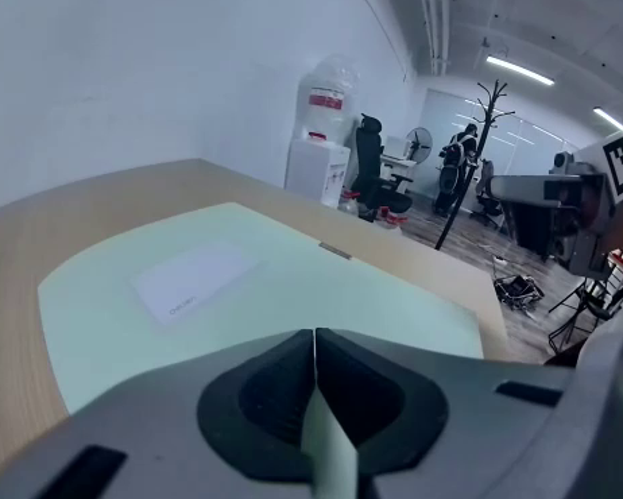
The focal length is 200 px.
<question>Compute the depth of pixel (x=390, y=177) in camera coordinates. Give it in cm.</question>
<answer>About 236.1 cm from the camera.</answer>
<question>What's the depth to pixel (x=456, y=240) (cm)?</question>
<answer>I'd say 238.9 cm.</answer>
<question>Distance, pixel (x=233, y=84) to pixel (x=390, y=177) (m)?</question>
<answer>Looks like 2.180 m.</answer>
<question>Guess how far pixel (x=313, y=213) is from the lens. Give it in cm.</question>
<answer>About 44.7 cm from the camera.</answer>
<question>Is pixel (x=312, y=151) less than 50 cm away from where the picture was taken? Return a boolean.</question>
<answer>False</answer>
